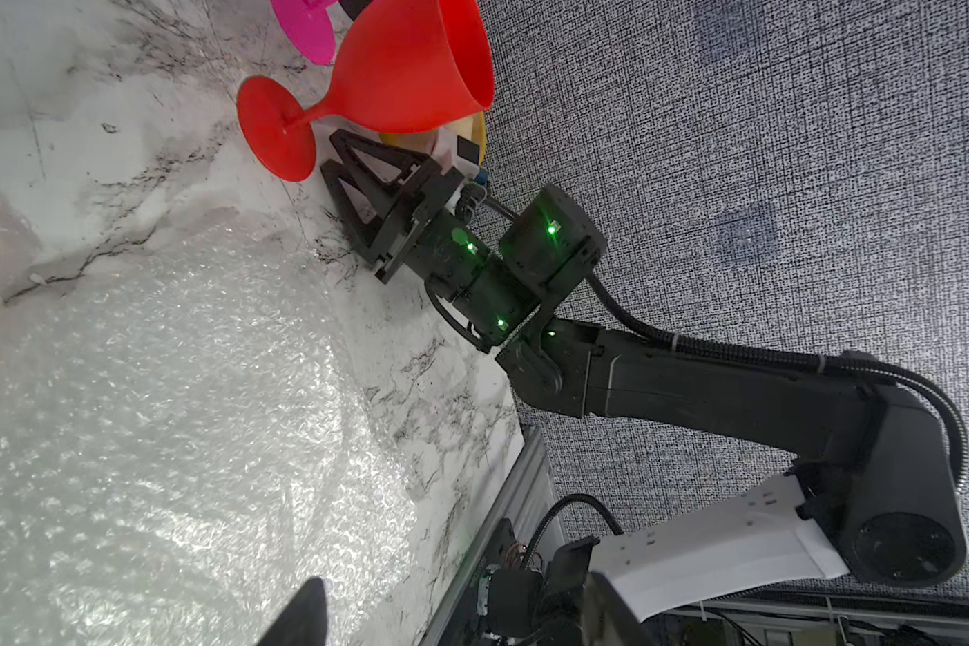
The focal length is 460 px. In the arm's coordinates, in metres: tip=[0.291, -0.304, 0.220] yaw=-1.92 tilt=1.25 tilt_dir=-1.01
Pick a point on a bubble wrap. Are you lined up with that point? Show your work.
Bubble wrap: at (92, 449)
Going straight down, the gripper lands at: (8, 566)
Error right in the image ≈ 0.019 m
Error up in the image ≈ 0.045 m
Image right, in the arm's axes = (cos(yaw), sin(yaw)) = (cos(-1.92), sin(-1.92)) = (-0.342, -0.940)
Image up, in the arm's axes = (-sin(yaw), cos(yaw)) = (0.940, -0.342)
Move = error right × image right + error up × image up = 0.019 × (-0.342, -0.940) + 0.045 × (0.940, -0.342) = (0.036, -0.033) m
Goal = tip + move = (0.291, -0.304) + (0.036, -0.033) = (0.327, -0.337) m
Length of the move = √(0.036² + (-0.033)²) = 0.049 m
Lined up (within 0.02 m)? 0.049 ≥ 0.02, so no
